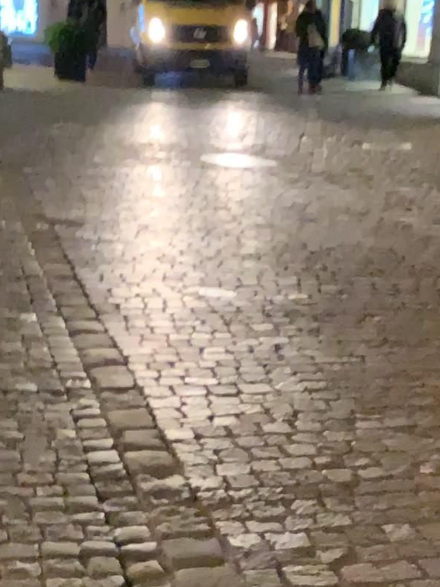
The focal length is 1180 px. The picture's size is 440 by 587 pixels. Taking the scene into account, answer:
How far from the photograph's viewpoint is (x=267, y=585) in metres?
2.71

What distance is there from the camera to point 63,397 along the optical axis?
394 cm

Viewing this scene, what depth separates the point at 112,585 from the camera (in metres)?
2.66

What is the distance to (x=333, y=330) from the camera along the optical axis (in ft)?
16.0

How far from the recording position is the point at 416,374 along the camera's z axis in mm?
4348

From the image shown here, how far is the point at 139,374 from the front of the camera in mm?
4213

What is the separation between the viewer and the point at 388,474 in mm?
3404
